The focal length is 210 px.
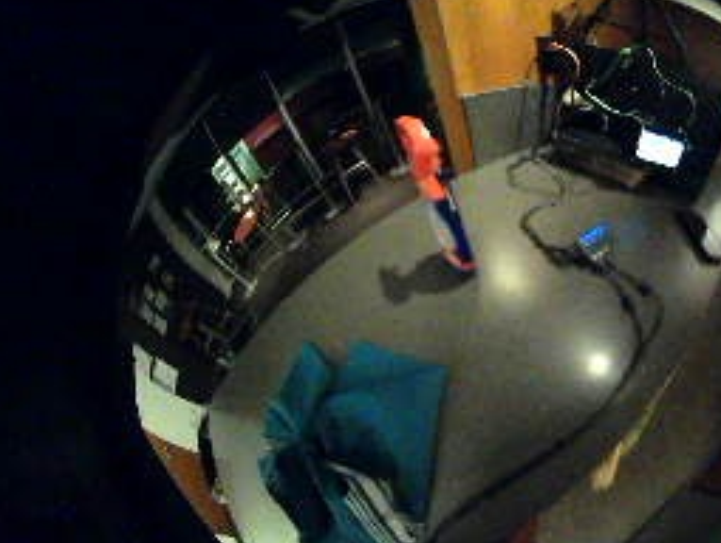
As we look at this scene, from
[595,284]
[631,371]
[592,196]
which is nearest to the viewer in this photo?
[631,371]

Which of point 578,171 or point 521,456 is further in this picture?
point 578,171

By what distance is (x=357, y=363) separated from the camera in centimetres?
36.1

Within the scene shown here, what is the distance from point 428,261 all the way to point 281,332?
43.3 cm

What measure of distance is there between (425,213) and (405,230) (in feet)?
0.217

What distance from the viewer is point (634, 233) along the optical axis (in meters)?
0.163

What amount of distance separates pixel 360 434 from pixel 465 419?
16.3 centimetres

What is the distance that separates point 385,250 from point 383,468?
43.0cm

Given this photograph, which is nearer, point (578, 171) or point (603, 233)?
point (603, 233)

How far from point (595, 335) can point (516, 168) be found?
18.78 inches

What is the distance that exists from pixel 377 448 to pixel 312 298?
1.300 ft

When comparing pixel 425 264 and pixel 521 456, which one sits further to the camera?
pixel 425 264

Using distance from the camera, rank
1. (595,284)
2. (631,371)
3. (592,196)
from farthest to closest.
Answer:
1. (592,196)
2. (595,284)
3. (631,371)

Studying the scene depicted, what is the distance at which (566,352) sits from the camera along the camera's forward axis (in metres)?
0.171

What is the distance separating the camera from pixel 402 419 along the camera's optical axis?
0.252 metres

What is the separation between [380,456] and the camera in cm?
24.2

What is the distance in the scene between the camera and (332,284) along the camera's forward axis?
55.7 cm

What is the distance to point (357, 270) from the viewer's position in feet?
1.725

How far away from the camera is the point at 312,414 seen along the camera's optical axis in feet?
1.126

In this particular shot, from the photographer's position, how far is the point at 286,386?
418mm

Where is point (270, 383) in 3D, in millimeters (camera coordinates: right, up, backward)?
(-249, -262, -504)

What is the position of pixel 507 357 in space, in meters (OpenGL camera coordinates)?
(0.189, -0.115, -0.222)

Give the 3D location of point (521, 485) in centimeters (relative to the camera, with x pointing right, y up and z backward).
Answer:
(16.2, -25.6, -12.0)
